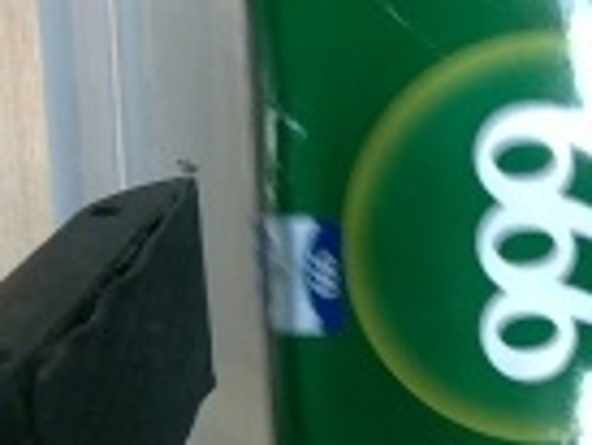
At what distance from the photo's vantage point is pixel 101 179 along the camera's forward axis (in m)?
0.206

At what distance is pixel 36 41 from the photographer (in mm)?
202

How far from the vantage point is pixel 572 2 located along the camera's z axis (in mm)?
112

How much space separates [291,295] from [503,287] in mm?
27

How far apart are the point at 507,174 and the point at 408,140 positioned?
0.044 ft

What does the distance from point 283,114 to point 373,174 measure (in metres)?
0.014

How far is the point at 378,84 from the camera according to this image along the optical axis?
0.385 feet

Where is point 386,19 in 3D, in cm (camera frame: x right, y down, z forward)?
(1.1, -2.5, 11.6)

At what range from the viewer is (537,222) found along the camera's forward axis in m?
0.118

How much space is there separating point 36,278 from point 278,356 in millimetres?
51

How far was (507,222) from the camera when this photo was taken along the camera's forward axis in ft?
0.388

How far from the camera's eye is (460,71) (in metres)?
0.115

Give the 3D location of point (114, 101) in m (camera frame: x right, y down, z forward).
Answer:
(-0.036, -0.025, 0.202)

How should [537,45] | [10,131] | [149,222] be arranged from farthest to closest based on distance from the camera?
[10,131] → [537,45] → [149,222]

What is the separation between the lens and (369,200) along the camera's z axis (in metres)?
0.120

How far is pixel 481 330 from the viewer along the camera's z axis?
4.78 inches

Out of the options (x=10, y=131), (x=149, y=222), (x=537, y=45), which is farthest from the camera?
(x=10, y=131)

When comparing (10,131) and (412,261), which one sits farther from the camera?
(10,131)

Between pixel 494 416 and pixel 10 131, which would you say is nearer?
pixel 494 416

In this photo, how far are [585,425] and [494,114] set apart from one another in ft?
0.143

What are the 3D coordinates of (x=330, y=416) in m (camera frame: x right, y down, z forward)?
(0.005, 0.026, 0.127)
